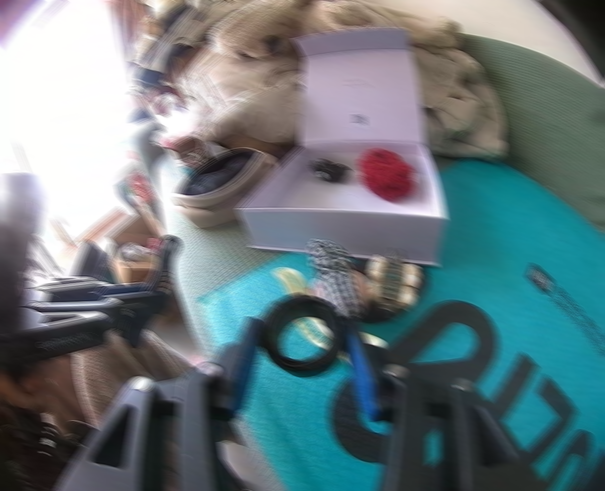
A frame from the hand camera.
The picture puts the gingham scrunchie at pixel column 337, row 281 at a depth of 18.1 centimetres.
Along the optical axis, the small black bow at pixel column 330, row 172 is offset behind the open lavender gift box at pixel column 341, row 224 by 14.9 centimetres.
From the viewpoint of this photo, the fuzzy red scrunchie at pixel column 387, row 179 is 29.3 centimetres away.
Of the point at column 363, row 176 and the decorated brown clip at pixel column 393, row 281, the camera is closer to the decorated brown clip at pixel column 393, row 281.
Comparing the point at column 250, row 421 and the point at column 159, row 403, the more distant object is the point at column 250, row 421.
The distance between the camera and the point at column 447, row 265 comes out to 22.2 centimetres.
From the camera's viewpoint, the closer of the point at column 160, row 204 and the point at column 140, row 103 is the point at column 160, row 204.
